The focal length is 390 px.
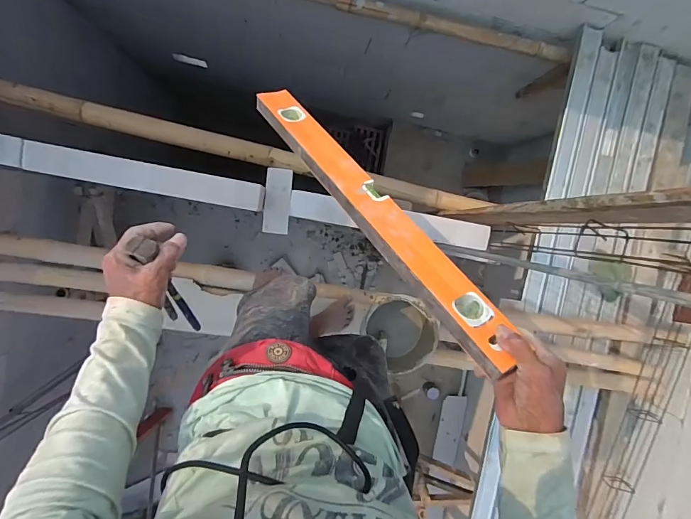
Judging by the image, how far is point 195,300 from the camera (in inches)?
50.70

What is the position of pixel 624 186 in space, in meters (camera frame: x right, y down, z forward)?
(1.105, -0.288, 1.563)

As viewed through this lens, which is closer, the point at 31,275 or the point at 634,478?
the point at 31,275

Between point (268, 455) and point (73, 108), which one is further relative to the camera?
point (73, 108)

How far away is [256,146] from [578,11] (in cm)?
121.7

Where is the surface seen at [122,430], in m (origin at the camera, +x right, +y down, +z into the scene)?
(-0.220, 0.168, 0.389)

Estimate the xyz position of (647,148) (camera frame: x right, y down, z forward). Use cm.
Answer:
(120.2, -44.3, 157.2)

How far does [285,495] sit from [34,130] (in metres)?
1.790

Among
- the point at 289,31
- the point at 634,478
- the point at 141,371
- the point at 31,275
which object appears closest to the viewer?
the point at 141,371

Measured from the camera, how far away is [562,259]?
5.042ft

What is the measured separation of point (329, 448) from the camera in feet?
1.332

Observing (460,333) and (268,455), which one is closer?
(268,455)

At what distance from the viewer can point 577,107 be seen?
1481 millimetres

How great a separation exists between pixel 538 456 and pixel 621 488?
172.8 cm

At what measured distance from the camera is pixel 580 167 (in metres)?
1.536

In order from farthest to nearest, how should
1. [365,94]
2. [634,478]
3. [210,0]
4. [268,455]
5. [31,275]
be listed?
[365,94] → [210,0] → [634,478] → [31,275] → [268,455]

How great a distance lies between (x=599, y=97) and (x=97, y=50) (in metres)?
2.346

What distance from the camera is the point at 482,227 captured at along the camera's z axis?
1.199 meters

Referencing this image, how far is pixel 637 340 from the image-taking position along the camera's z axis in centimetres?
159.0

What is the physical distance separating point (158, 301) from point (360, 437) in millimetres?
274

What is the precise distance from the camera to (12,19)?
1.630 m

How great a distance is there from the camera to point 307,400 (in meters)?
0.469

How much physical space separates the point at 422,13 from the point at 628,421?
1.839 m
